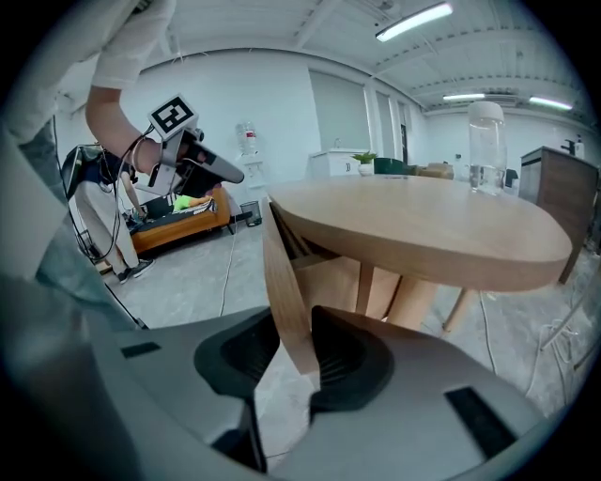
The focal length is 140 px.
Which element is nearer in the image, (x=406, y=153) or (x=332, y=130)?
(x=332, y=130)

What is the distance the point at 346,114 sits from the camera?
226.2 centimetres

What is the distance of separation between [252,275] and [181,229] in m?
1.007

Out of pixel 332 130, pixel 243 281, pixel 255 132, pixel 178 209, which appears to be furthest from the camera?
pixel 332 130

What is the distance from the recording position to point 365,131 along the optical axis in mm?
2568

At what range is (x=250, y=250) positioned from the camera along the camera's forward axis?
1.066m

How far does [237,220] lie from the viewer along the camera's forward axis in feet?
6.484

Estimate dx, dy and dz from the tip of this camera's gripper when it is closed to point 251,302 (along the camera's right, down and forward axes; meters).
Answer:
(-0.207, 0.247, 0.488)

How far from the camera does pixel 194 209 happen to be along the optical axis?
1.184 m

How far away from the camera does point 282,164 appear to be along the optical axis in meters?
1.977

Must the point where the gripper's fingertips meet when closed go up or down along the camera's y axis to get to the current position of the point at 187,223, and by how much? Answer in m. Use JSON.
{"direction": "up", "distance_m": 0.181}

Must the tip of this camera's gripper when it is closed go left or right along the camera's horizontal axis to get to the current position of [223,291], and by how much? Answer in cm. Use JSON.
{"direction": "left", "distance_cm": 39.2}

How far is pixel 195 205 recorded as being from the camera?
1.332 m

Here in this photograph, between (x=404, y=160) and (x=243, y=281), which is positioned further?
(x=404, y=160)

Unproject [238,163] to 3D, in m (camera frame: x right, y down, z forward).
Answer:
(-0.818, -0.986, 1.718)

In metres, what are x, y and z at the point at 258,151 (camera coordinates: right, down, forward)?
(-0.540, -1.160, 1.732)

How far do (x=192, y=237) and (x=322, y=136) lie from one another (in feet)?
8.668

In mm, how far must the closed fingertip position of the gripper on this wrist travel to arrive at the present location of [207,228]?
1503

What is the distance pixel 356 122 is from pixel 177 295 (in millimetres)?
3813

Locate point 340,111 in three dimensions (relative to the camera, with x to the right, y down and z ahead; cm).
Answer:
(83.2, -246.6, 218.6)

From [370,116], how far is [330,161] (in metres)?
2.185

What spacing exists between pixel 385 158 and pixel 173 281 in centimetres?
328.5

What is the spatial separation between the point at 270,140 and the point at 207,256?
1.758 m

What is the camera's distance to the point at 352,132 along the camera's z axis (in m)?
2.452

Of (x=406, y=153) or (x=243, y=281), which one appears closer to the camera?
(x=243, y=281)

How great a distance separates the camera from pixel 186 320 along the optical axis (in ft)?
1.621

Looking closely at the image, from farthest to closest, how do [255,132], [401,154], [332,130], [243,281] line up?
[401,154]
[332,130]
[255,132]
[243,281]
